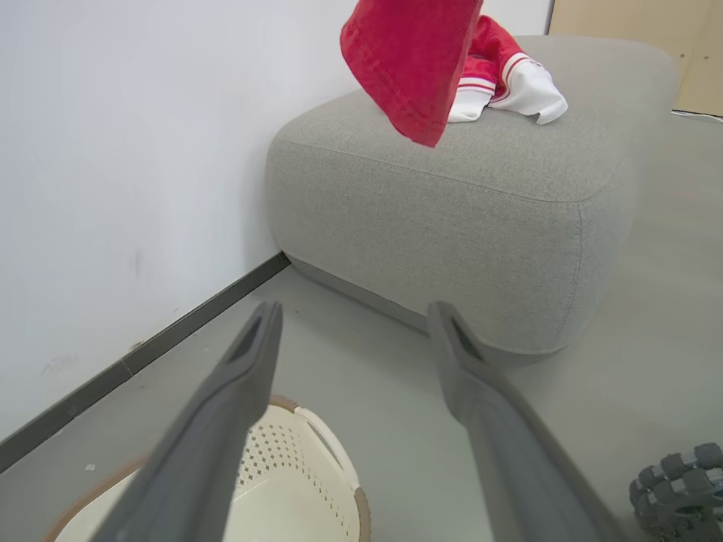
Input: So is the seat at x=453, y=196 further from the camera than 30 cm, would you say?
Output: yes
Input: Quick one: depth of the surface at x=105, y=30? Answer in centimetres. Leave out the unit.
Output: 42.6
Input: What's the camera depth reading for the jersey at x=506, y=75? Answer in centimetres. Leave out the unit.
Output: 47.8
Input: Is the surface at x=324, y=272 at less than 200 cm from the camera?
Output: yes
